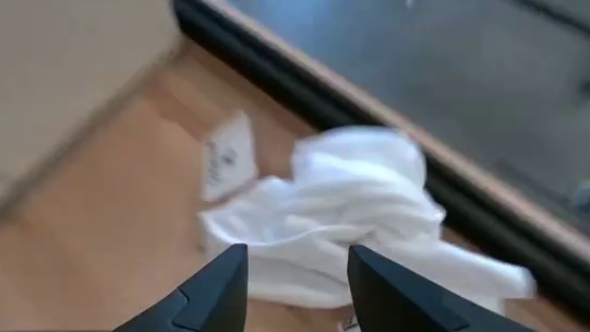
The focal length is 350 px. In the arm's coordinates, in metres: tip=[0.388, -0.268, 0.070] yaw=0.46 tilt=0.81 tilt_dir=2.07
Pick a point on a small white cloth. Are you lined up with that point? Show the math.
Small white cloth: pixel (349, 213)
Where the gripper would land if it went straight down: (293, 301)
Gap right in the image ≈ 0.028 m
Gap up in the image ≈ 0.039 m
Image right, in the arm's axes = (cos(yaw), sin(yaw)) = (cos(0.46), sin(0.46)) = (0.896, 0.444)
Image up, in the arm's axes = (-sin(yaw), cos(yaw)) = (-0.444, 0.896)
Move = gap right × image right + gap up × image up = 0.028 × (0.896, 0.444) + 0.039 × (-0.444, 0.896) = (0.008, 0.047) m
New position = tip + move = (0.388, -0.268) + (0.008, 0.047) = (0.396, -0.221) m
Length of the move = √(0.008² + 0.047²) = 0.048 m
Lined up (within 0.02 m)? 0.048 ≥ 0.02, so no
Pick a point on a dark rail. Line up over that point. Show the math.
Dark rail: pixel (370, 120)
Where the gripper would land if it went straight down: (293, 301)
Gap right in the image ≈ 0.048 m
Gap up in the image ≈ 0.103 m
Image right, in the arm's axes = (cos(yaw), sin(yaw)) = (cos(0.46), sin(0.46)) = (0.896, 0.444)
Image up, in the arm's axes = (-sin(yaw), cos(yaw)) = (-0.444, 0.896)
Move = gap right × image right + gap up × image up = 0.048 × (0.896, 0.444) + 0.103 × (-0.444, 0.896) = (-0.003, 0.114) m
New position = tip + move = (0.388, -0.268) + (-0.003, 0.114) = (0.385, -0.154) m
Length of the move = √((-0.003)² + 0.114²) = 0.114 m
Lined up to begin with (within 0.02 m)? 0.114 ≥ 0.02, so no
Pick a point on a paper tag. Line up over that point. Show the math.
Paper tag: pixel (228, 153)
Where the gripper would land if it went straight down: (293, 301)
Gap right in the image ≈ -0.038 m
Gap up in the image ≈ 0.092 m
Image right, in the arm's axes = (cos(yaw), sin(yaw)) = (cos(0.46), sin(0.46)) = (0.896, 0.444)
Image up, in the arm's axes = (-sin(yaw), cos(yaw)) = (-0.444, 0.896)
Move = gap right × image right + gap up × image up = -0.038 × (0.896, 0.444) + 0.092 × (-0.444, 0.896) = (-0.075, 0.066) m
New position = tip + move = (0.388, -0.268) + (-0.075, 0.066) = (0.313, -0.202) m
Length of the move = √((-0.075)² + 0.066²) = 0.100 m
Lined up to begin with (within 0.02 m)? 0.100 ≥ 0.02, so no
